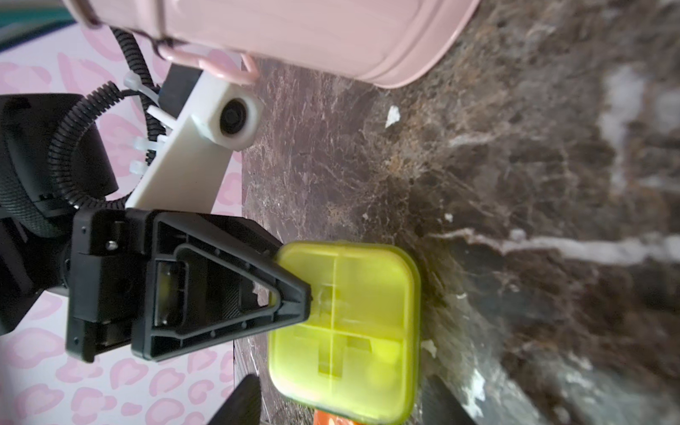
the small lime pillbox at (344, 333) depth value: 124mm.
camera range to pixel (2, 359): 436mm.
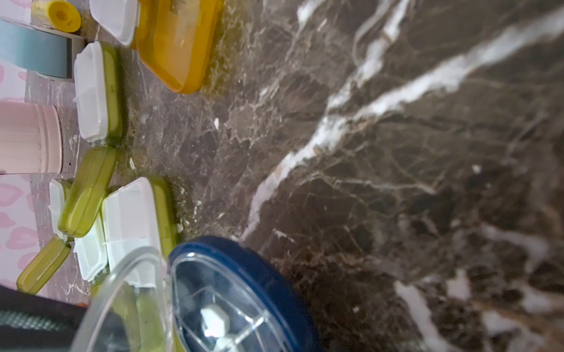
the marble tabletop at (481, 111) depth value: 64mm.
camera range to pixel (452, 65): 69mm.
